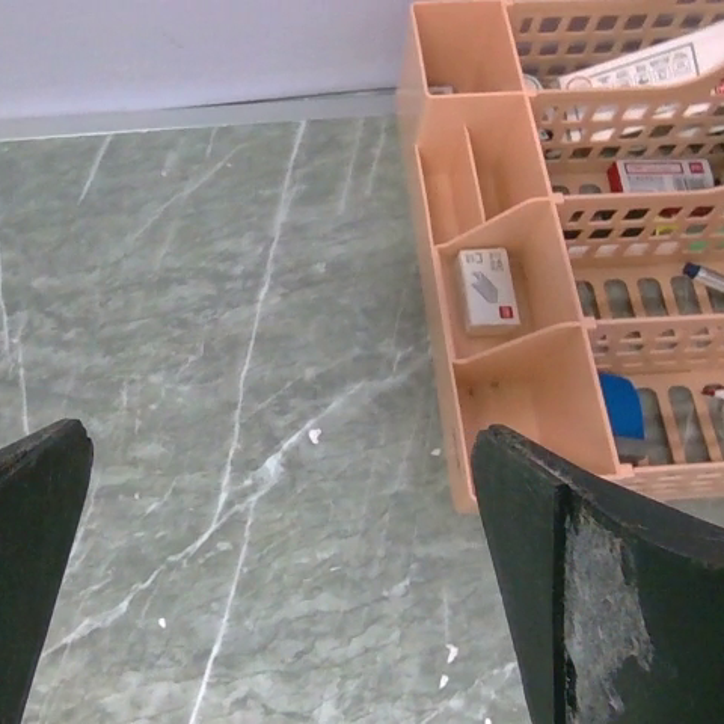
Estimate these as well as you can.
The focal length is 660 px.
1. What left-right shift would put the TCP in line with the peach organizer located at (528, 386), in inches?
Roughly 5.9 inches to the right for the peach organizer located at (528, 386).
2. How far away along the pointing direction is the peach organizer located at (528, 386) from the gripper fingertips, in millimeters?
176 millimeters or so.
